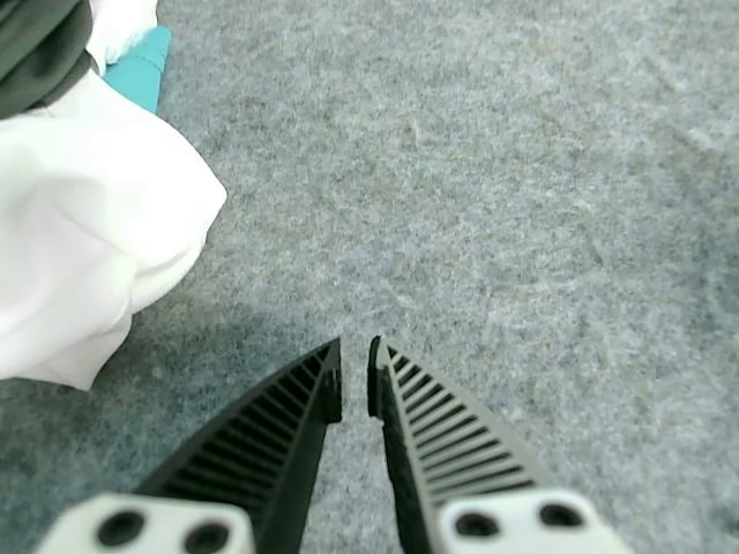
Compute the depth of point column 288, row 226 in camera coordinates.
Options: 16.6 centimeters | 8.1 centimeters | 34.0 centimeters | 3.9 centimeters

16.6 centimeters

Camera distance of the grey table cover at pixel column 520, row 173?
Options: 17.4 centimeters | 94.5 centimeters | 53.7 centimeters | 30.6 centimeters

17.4 centimeters

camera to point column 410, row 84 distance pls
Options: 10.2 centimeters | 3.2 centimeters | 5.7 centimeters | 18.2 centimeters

18.2 centimeters

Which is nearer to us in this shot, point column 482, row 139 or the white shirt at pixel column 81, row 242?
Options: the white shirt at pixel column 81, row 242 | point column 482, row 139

the white shirt at pixel column 81, row 242

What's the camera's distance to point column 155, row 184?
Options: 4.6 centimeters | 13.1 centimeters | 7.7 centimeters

13.1 centimeters

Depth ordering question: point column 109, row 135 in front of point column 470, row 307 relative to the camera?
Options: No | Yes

Yes

